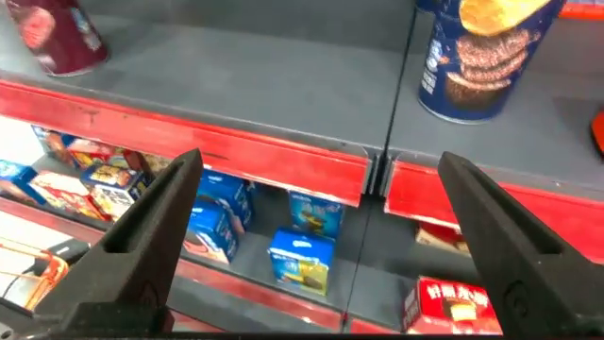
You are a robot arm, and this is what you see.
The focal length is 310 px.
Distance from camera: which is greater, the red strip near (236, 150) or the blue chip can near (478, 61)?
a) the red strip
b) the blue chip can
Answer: a
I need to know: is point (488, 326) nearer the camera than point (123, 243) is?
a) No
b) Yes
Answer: a
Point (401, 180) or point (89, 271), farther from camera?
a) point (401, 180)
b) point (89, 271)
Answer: a
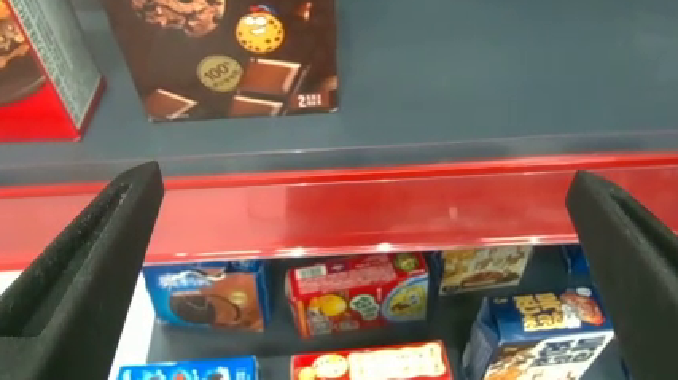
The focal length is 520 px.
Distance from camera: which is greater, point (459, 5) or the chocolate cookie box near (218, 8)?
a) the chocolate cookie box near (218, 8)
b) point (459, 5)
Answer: b
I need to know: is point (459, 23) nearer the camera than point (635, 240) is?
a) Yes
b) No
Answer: b
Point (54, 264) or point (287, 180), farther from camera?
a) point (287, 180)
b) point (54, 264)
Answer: a
